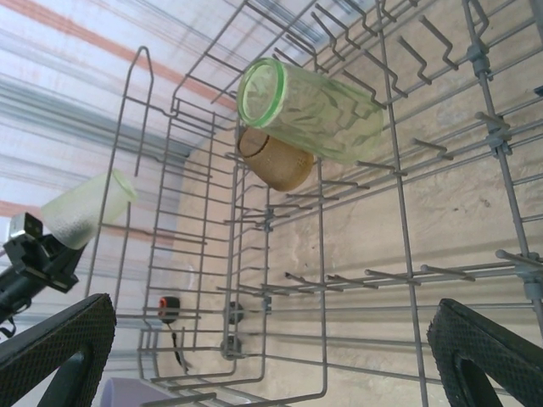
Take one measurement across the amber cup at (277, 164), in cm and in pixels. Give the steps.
Actual size ≈ 9.5 cm
Opposite edges: (237, 146), (306, 178)
Apparent size = √((306 − 237)² + (178 − 146)²) = 76 px
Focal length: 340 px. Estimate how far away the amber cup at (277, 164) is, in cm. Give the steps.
Distance from the camera = focal length × actual size ÷ apparent size = 340 × 9.5 ÷ 76 = 42.5 cm
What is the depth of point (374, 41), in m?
0.447
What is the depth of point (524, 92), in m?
0.285
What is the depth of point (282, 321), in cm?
46.6
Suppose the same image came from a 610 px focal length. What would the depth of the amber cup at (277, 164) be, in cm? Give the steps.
Distance from the camera = focal length × actual size ÷ apparent size = 610 × 9.5 ÷ 76 = 76.2 cm
